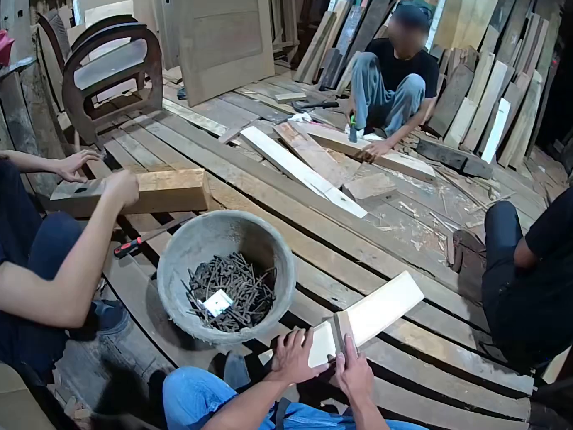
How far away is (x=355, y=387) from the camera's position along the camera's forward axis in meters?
0.449

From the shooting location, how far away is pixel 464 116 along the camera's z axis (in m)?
1.279

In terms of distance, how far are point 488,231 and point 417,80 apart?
28.31 inches

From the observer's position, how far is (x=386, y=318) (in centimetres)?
62.4

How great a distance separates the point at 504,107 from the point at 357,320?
66.83 inches

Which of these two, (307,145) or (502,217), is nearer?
(502,217)

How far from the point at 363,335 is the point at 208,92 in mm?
1491

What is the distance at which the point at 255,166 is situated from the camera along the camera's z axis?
0.956 meters

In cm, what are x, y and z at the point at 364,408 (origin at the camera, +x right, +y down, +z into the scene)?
(14.9, 40.1, 39.4)

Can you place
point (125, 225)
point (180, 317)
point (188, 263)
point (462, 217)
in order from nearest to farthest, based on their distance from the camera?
point (180, 317)
point (188, 263)
point (125, 225)
point (462, 217)

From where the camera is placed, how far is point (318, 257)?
738 mm

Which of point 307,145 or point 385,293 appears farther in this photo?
point 307,145

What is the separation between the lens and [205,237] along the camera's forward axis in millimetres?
584

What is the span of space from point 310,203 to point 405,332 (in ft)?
1.708

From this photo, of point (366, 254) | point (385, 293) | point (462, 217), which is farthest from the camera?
point (462, 217)

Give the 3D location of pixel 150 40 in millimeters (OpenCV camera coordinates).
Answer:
(-677, -819, 885)

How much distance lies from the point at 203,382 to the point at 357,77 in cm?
129.5

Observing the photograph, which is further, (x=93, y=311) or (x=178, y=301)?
(x=93, y=311)

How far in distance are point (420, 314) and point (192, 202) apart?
77.0 cm

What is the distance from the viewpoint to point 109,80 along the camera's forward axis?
944 millimetres

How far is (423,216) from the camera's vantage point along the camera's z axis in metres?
1.015

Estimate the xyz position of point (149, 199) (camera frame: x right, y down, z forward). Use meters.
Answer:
(-0.435, -0.044, 0.727)

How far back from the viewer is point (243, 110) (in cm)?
138.9
